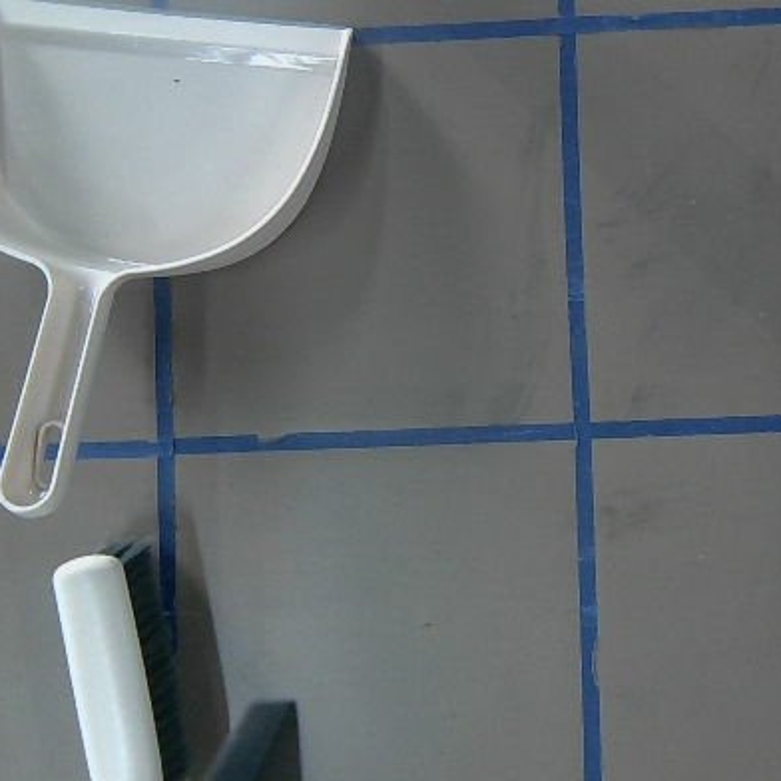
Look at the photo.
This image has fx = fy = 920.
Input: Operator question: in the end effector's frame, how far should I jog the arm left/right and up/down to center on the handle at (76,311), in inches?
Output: Left 9.8 inches, up 2.5 inches.
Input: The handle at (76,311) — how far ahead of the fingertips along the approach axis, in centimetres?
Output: 35.3 centimetres.
